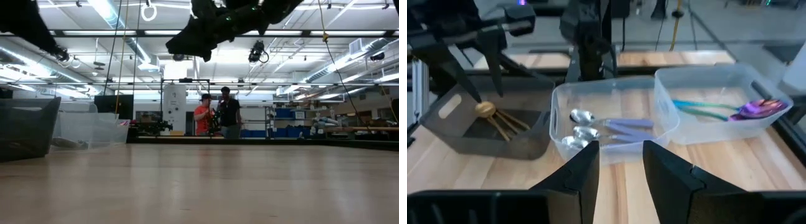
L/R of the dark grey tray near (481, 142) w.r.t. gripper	Left.
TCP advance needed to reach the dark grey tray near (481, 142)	18.1 cm.
